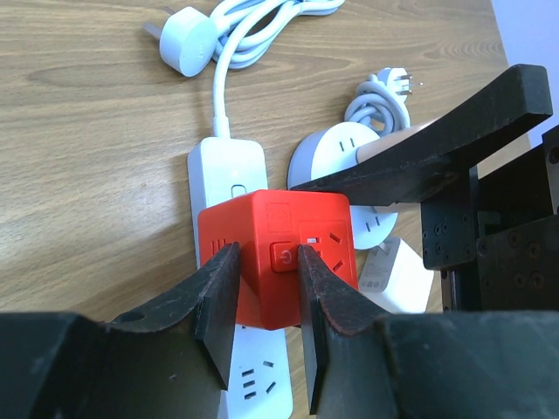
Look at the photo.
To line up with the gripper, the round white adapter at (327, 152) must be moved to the left in this image.
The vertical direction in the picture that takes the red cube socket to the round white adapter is up.
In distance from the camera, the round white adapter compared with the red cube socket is farther.
